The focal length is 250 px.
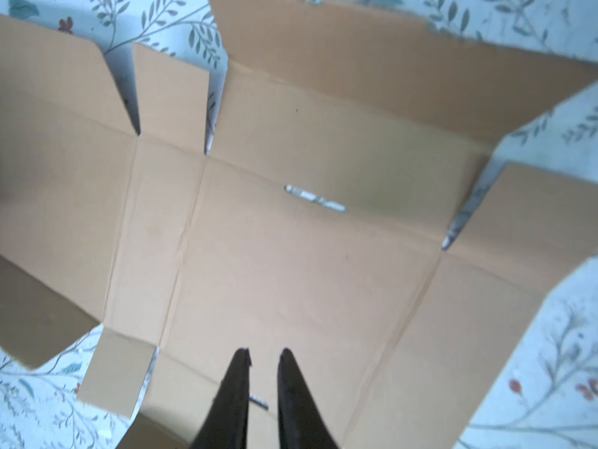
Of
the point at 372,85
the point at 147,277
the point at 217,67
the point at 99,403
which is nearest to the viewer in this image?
the point at 372,85

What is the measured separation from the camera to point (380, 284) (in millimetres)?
165

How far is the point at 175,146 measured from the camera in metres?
0.164

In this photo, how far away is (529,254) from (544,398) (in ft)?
0.255

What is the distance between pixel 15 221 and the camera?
19.2 cm

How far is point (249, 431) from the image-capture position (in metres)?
0.194

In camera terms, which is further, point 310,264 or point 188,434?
point 188,434

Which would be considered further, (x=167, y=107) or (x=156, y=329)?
(x=156, y=329)

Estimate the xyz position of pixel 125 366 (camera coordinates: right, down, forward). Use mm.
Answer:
(-149, 114, 199)

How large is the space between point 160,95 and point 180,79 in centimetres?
2.0

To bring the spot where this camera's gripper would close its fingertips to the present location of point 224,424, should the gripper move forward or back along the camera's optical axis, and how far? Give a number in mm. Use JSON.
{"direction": "back", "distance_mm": 35}

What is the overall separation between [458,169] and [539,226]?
0.048 m

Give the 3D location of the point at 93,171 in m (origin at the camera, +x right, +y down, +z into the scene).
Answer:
(-0.160, -0.039, 0.175)

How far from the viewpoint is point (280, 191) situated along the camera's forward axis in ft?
0.532

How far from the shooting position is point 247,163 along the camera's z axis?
0.161m

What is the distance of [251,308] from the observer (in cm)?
17.7

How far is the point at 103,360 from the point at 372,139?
0.269 metres

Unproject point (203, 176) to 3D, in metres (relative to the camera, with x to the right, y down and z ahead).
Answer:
(-0.067, -0.031, 0.166)

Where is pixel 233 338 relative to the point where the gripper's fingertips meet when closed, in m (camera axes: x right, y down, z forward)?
(-0.035, 0.031, 0.089)

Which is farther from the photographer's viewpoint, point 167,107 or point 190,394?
point 190,394

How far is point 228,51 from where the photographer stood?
144 mm

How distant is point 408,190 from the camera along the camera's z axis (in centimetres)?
15.4

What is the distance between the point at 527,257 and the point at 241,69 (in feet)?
0.620

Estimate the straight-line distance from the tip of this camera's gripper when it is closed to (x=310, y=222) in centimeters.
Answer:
8.8

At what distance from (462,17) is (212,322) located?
0.226 m

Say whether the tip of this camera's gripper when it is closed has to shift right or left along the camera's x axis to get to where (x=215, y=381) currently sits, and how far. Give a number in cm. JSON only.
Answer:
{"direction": "left", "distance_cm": 5.1}

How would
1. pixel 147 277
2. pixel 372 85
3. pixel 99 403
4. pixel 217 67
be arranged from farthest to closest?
pixel 99 403 > pixel 147 277 > pixel 217 67 > pixel 372 85
